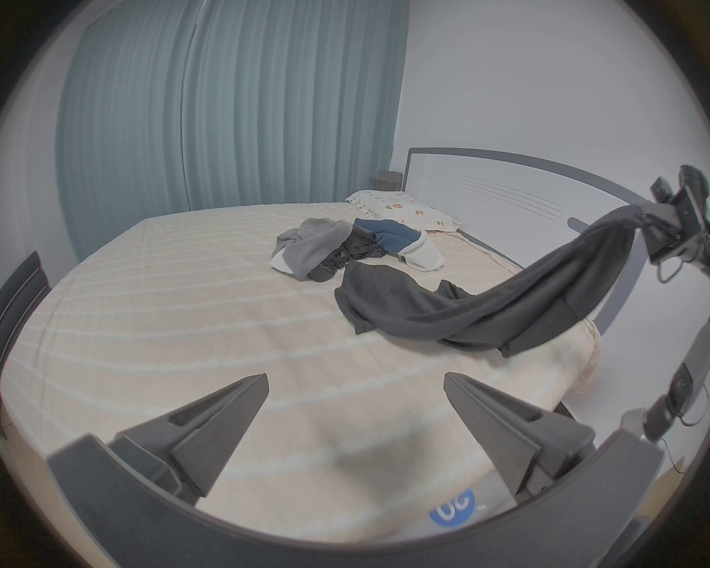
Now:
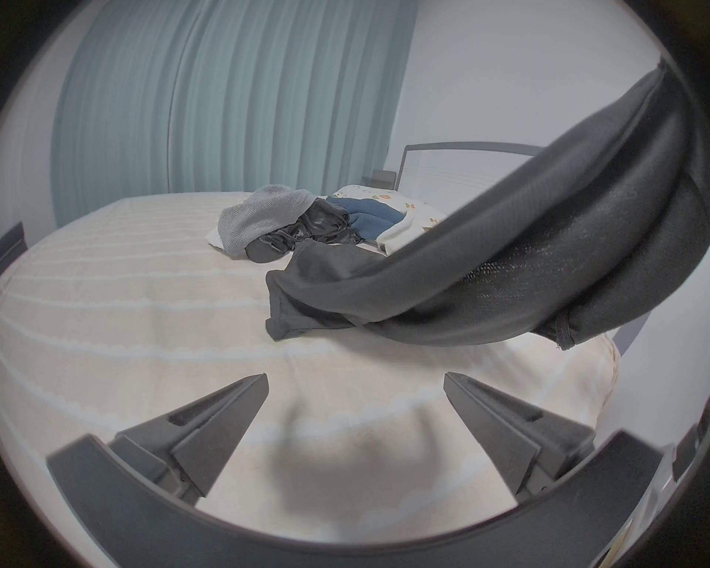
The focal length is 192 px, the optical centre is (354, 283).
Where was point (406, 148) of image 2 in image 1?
[410, 150]
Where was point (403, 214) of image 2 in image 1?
[418, 233]
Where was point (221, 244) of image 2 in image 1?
[290, 271]
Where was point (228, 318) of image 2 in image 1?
[321, 326]
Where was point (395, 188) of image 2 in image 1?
[402, 188]
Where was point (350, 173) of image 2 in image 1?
[358, 176]
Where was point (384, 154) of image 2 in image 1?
[389, 155]
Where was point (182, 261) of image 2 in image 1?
[259, 286]
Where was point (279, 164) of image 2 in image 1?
[292, 174]
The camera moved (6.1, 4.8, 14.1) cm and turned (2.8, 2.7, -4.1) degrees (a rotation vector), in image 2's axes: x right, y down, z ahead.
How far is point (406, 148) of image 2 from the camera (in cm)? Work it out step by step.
Same point in image 1: (410, 150)
Lens distortion: too large to triangulate
Depth by eye ~ 113.8 cm
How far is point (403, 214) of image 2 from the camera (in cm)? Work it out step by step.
Same point in image 1: (418, 233)
Lens distortion: small
Corrected for the turn = (418, 233) rotated by (-2.8, -2.7, 4.1) degrees = (410, 248)
Parallax in y = 248 - 214 = 34 px
Pixels from centre = 248 - 283 = -35 px
Depth = (focal length * move down - pixels from centre * move ahead) / parallax = (192 * 4.8 - (-35) * 14.1) / 34 = (921.6 - (-493.5)) / 34 = 1415.1 / 34 = 41.6 cm
